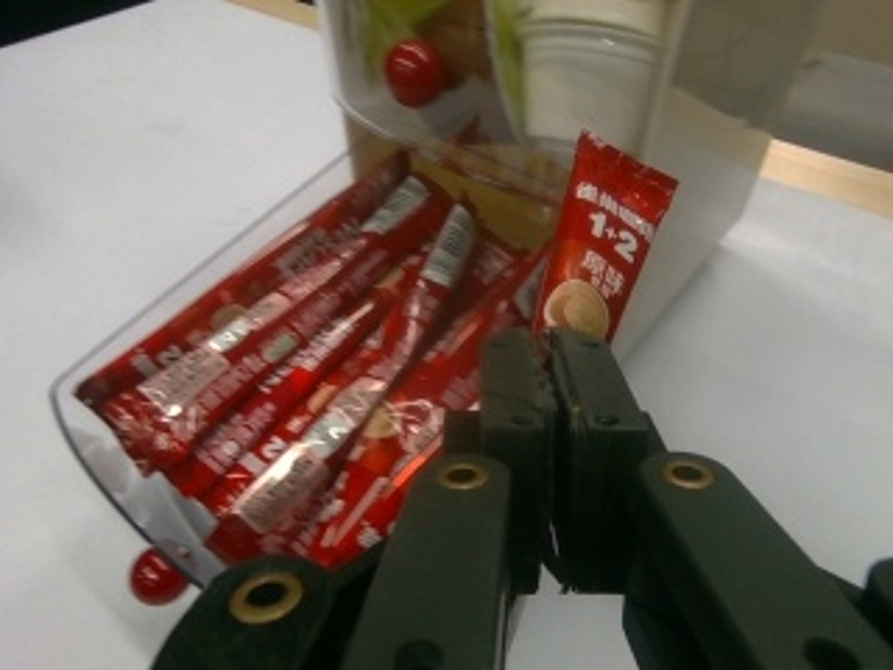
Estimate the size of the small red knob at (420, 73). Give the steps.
Real span ≈ 1.6 cm
Opposite edges: (386, 73), (445, 73)
Span in pixels = 445 − 386 = 59 px
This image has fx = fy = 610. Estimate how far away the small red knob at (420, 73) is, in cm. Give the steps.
Distance from the camera = focal length × real span ÷ span in pixels = 610 × 1.6 ÷ 59 = 16.5 cm
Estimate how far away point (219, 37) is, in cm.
51.6
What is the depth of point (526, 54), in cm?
16.2
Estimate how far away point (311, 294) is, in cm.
21.7
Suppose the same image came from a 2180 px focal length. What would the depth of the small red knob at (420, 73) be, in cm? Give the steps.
Distance from the camera = focal length × real span ÷ span in pixels = 2180 × 1.6 ÷ 59 = 59.1 cm
